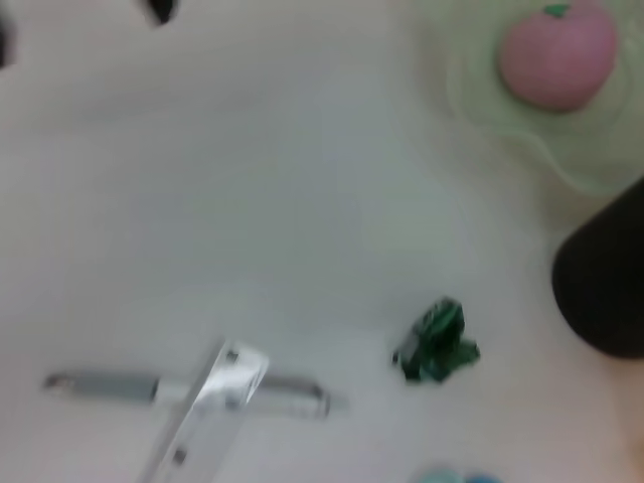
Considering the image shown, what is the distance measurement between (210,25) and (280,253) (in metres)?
0.16

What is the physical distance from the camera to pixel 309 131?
1.176 ft

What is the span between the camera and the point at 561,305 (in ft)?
1.07

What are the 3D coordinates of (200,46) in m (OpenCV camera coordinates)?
(-0.078, -0.120, 0.375)

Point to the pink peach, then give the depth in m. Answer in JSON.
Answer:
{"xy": [558, 51], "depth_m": 0.335}

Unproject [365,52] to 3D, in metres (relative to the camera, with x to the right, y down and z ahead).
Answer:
(0.023, -0.119, 0.383)

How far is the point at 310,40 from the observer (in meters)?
0.38

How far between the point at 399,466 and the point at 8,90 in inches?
11.69

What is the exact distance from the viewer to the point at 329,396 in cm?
30.1

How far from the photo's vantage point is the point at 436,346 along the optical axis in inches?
12.03

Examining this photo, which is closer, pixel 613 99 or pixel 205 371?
pixel 205 371

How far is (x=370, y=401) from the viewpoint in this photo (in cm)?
30.2

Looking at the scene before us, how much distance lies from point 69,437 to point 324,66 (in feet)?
0.81

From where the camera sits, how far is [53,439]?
0.28m

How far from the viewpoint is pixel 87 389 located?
289 millimetres

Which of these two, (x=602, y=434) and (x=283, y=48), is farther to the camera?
(x=283, y=48)

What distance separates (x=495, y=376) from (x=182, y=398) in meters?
0.16
